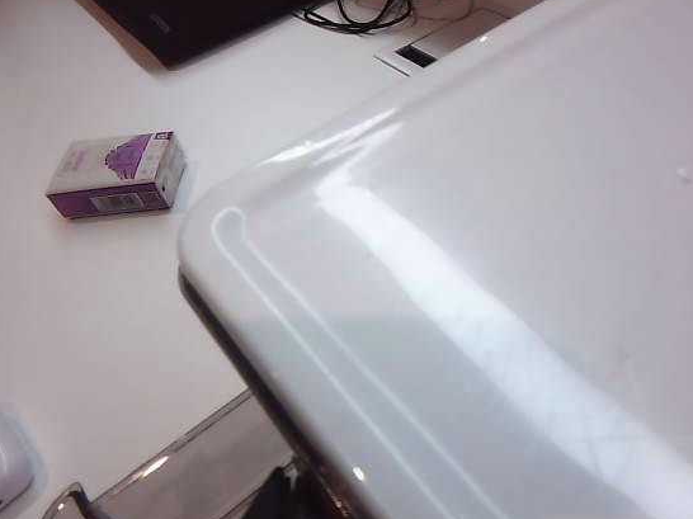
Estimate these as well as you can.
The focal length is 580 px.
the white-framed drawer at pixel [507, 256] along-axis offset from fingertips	2.8 cm
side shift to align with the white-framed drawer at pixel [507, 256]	Right 3.7 cm
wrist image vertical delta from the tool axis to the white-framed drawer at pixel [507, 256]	Up 2.9 cm
